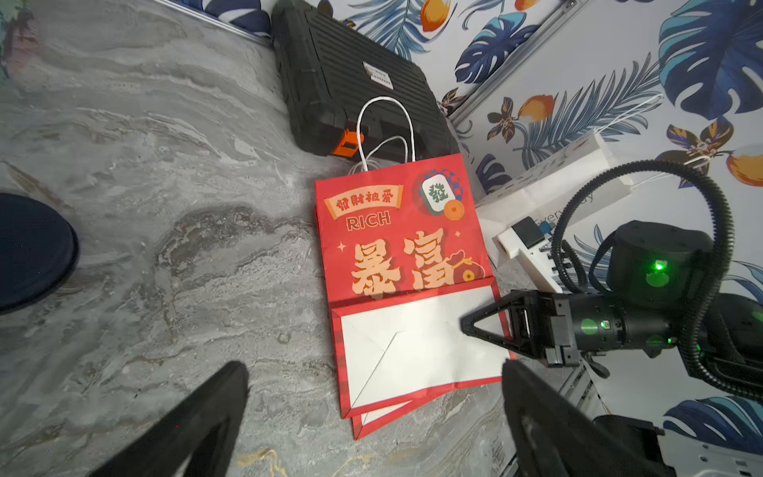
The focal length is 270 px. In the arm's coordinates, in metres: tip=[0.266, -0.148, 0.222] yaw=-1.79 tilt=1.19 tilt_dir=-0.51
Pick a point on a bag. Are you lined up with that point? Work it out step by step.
Bag: at (396, 248)
Going straight down, the gripper lands at: (236, 408)
Gap right in the image: about 0.131 m
Gap up in the image: about 0.162 m
Image right, in the arm's axes = (cos(yaw), sin(yaw)) = (cos(-1.79), sin(-1.79)) = (-0.217, -0.976)
Image up, in the arm's axes = (-sin(yaw), cos(yaw)) = (0.976, -0.217)
Move = gap right * image right + gap up * image up = 0.131 * (-0.217, -0.976) + 0.162 * (0.976, -0.217) = (0.130, -0.163) m
Target = tip + move = (0.266, -0.148) + (0.130, -0.163) = (0.396, -0.311) m
Distance to move = sqrt(0.130^2 + (-0.163)^2) = 0.208 m
Lined up (within 0.02 m)? 0.208 >= 0.02, so no
